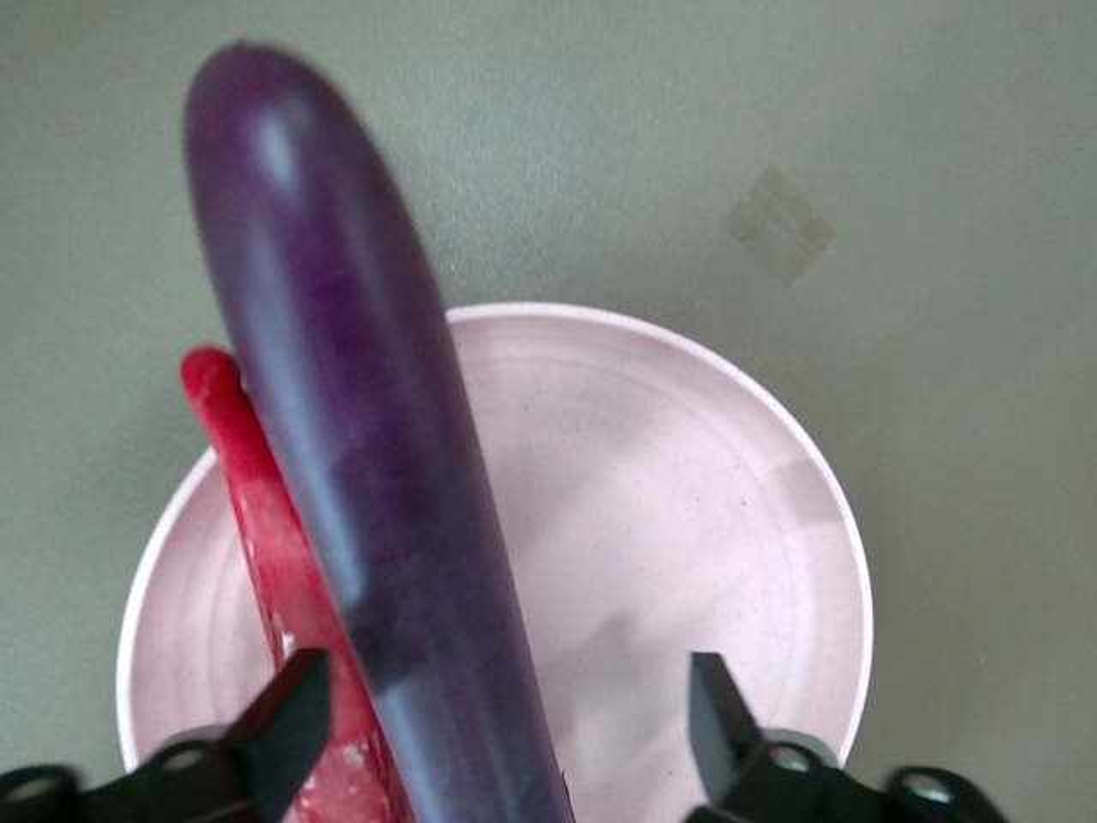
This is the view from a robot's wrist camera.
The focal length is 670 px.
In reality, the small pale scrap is 3 cm wide.
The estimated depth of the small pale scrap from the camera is 19 cm.
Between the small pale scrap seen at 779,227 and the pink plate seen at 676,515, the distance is 9 cm.
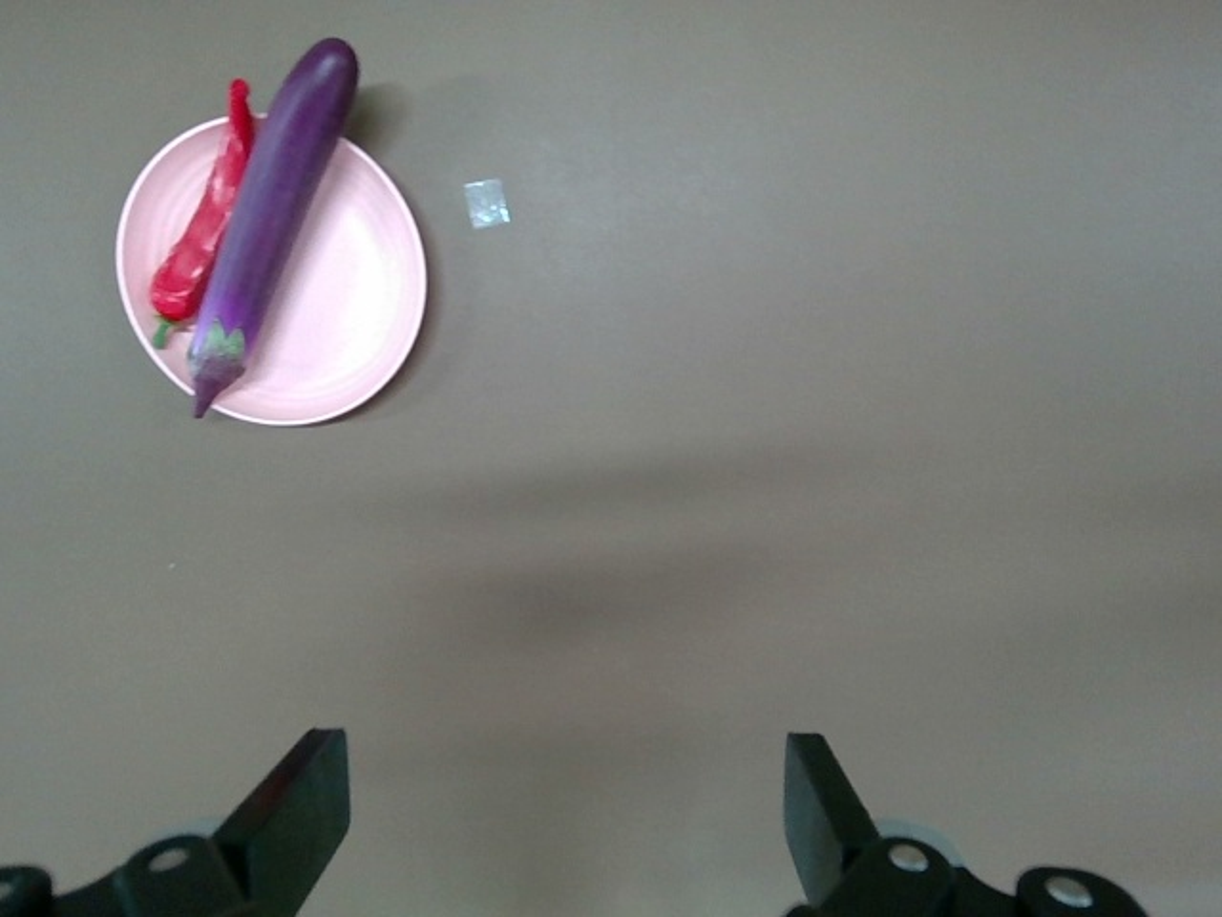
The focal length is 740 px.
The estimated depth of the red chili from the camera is 48 cm.
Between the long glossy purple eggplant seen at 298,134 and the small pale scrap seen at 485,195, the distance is 12 cm.
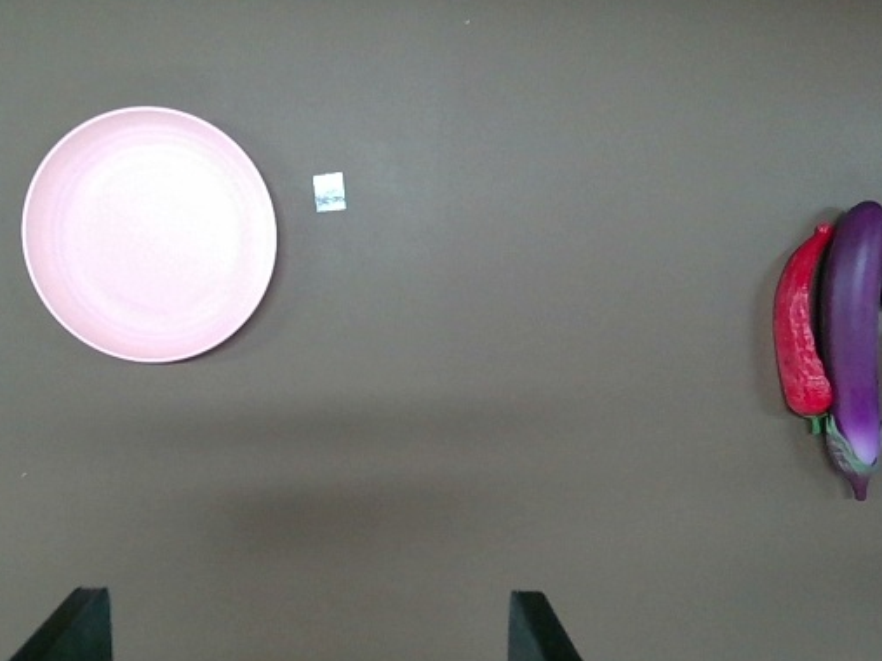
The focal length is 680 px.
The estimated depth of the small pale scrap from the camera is 55 cm.
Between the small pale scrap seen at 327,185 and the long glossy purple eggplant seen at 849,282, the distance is 43 cm.
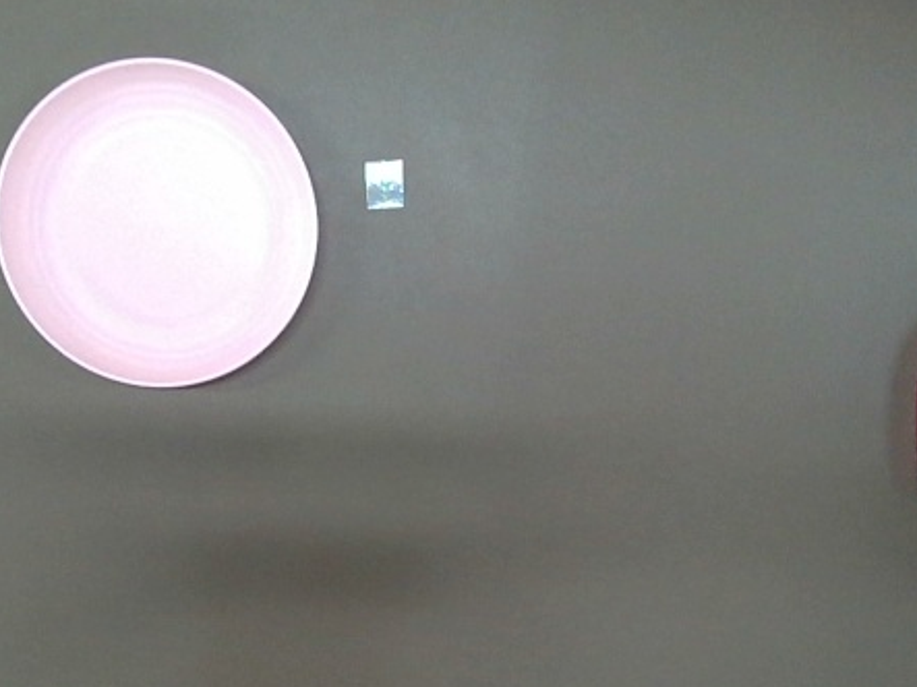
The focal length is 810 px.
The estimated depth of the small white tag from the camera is 51 cm.
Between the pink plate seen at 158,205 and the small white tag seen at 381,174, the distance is 14 cm.
